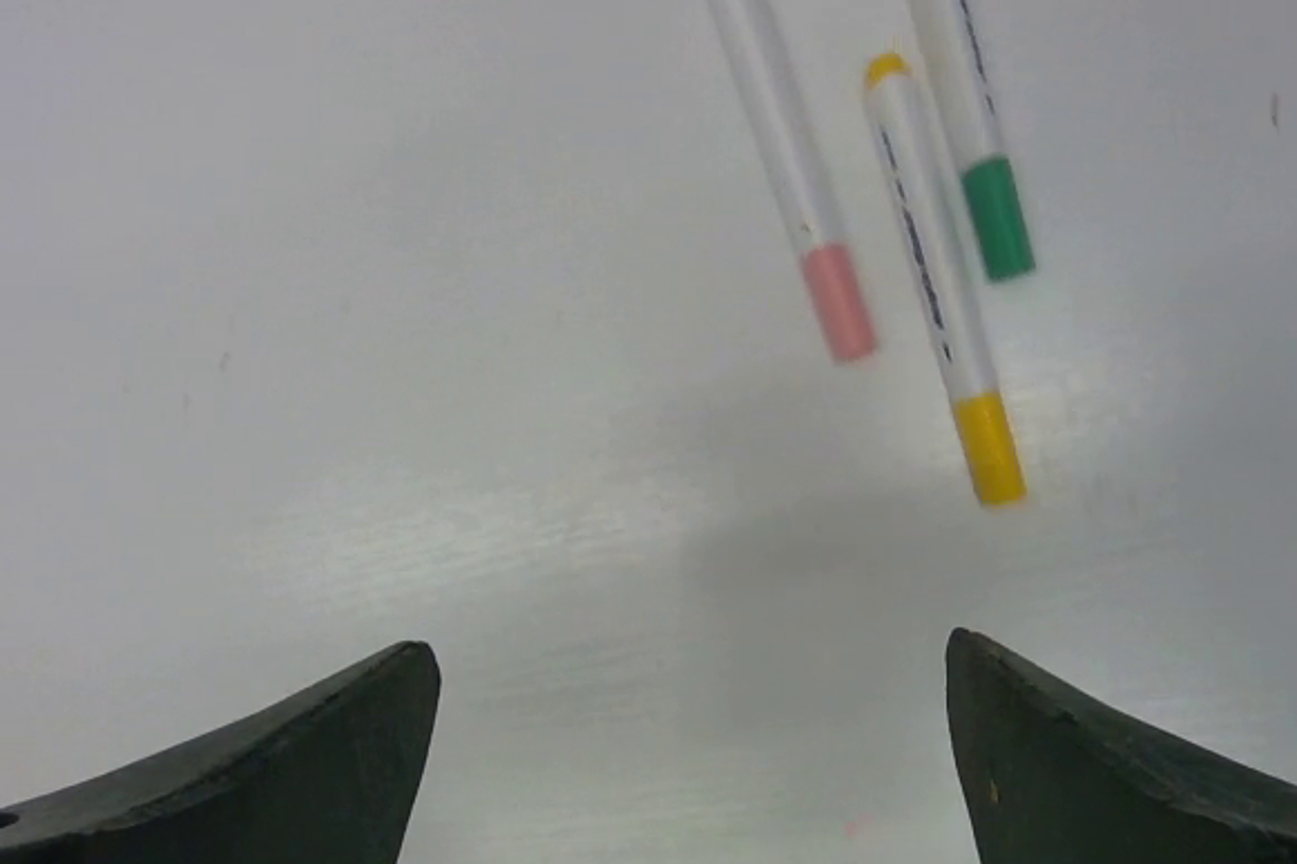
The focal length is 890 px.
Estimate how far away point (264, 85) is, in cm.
26.5
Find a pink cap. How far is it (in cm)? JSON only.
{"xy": [831, 277], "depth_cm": 24.3}
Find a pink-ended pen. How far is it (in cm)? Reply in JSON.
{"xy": [755, 32], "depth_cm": 23.9}
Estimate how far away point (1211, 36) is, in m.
0.221
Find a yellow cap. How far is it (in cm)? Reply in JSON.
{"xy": [985, 429], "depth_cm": 24.1}
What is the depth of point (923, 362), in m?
0.242
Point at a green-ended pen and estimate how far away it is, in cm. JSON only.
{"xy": [949, 45], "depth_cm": 22.8}
